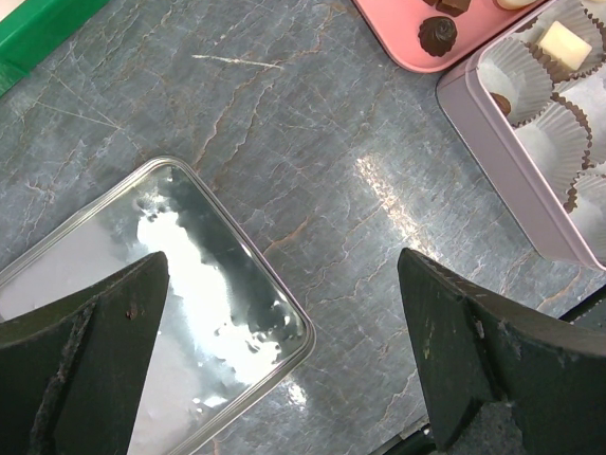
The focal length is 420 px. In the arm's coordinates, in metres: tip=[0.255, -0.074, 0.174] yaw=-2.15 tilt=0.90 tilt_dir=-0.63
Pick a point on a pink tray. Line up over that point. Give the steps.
Pink tray: at (395, 13)
Where the gripper would land: (270, 235)
Error right in the image ≈ 0.096 m
Error up in the image ≈ 0.170 m
Image right, in the arm's axes = (cos(yaw), sin(yaw)) = (cos(-2.15), sin(-2.15)) = (-0.547, -0.837)
Image up, in the arm's axes = (-sin(yaw), cos(yaw)) = (0.837, -0.547)
Move = error right × image right + error up × image up = 0.096 × (-0.547, -0.837) + 0.170 × (0.837, -0.547) = (0.090, -0.173) m
New position = tip + move = (0.255, -0.074) + (0.090, -0.173) = (0.345, -0.247) m
Length of the move = √(0.090² + (-0.173)²) = 0.195 m
Lined up to begin with (within 0.02 m)? 0.195 ≥ 0.02, so no
